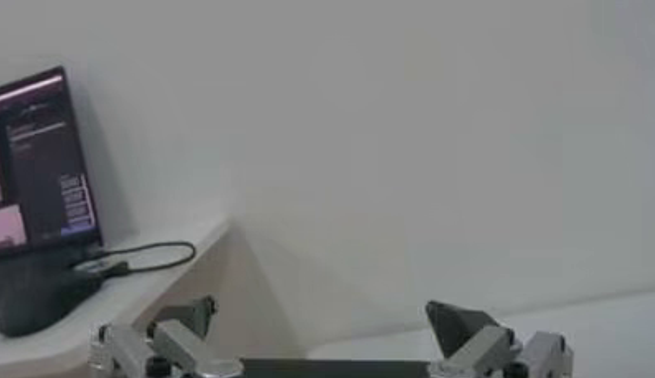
distance camera the point at (405,339)
Report lengths in m.
0.697
What distance separates the point at (200,225) from the camera? Report lengths in m.
0.717
How far back from the lens is the point at (401,177)? Report lengths in m.
0.679
Give me the depth of the point at (444,190). Report lengths in m.
0.673
Tell me the distance from the viewpoint to the point at (449,281). Report lengths in m.
0.697
Depth reading at the point at (84,132)? Report lengths in m.
0.747
